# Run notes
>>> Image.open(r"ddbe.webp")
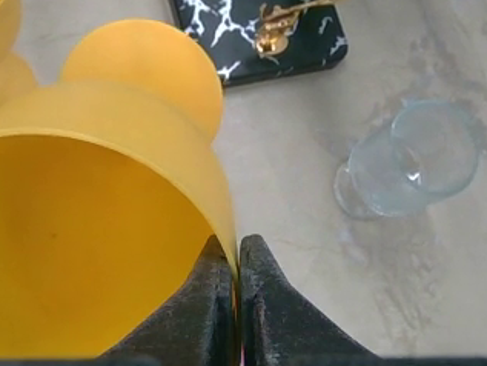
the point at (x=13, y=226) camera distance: 17.4cm
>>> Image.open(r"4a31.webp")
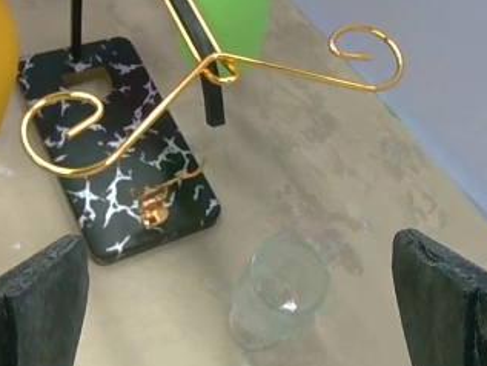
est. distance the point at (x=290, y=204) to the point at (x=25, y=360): 56.8cm
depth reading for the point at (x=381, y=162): 73.2cm
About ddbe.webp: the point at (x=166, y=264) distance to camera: 18.6cm
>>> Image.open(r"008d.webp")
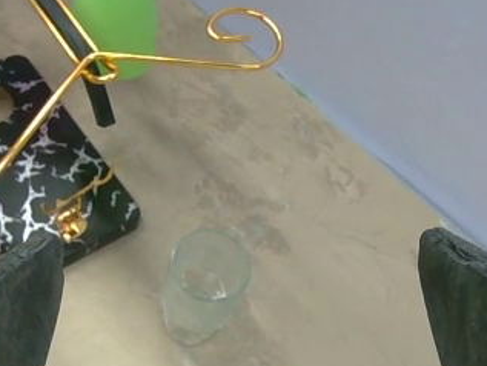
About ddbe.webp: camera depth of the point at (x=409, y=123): 41.6cm
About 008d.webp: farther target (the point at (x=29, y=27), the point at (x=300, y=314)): the point at (x=29, y=27)
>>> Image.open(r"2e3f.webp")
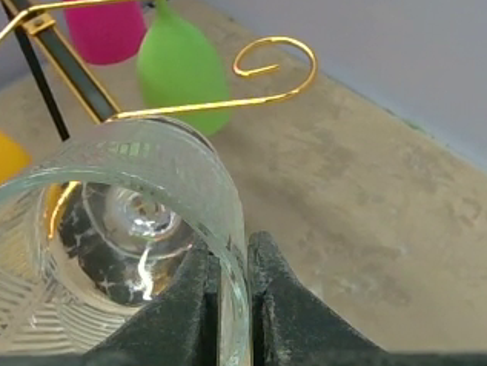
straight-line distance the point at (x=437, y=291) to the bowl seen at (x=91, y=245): 47.2cm
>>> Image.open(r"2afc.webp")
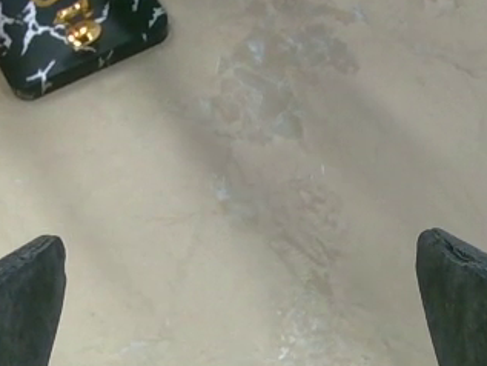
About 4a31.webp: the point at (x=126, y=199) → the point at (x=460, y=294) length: 52.6cm
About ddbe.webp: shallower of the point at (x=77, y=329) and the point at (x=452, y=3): the point at (x=77, y=329)
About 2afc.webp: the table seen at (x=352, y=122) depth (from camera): 49.9cm
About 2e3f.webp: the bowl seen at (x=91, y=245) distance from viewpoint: 17.6cm
